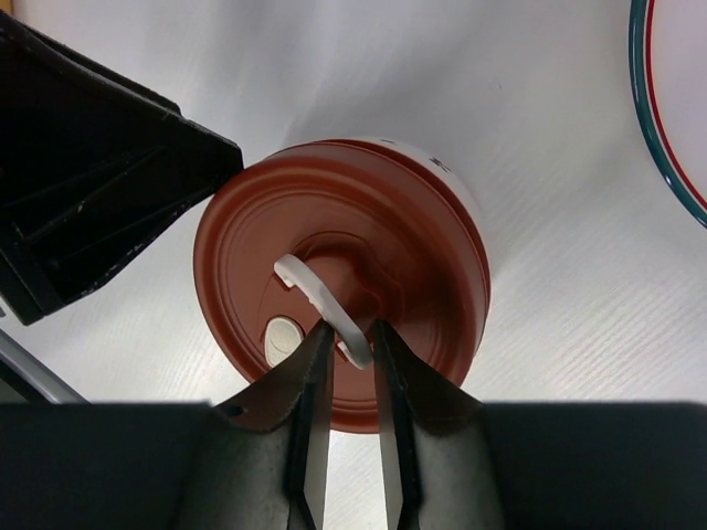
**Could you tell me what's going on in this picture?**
A gripper's dark fingers reach over a container with a round reddish-brown lid on a pale surface, with a black object to the left and part of a rimmed white dish at the right.

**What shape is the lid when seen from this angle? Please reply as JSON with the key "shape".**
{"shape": "round"}

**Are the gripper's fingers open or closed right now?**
Nearly closed

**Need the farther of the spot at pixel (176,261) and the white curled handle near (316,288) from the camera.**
spot at pixel (176,261)

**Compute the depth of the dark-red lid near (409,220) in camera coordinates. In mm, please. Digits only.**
131

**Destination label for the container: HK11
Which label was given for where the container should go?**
HK11

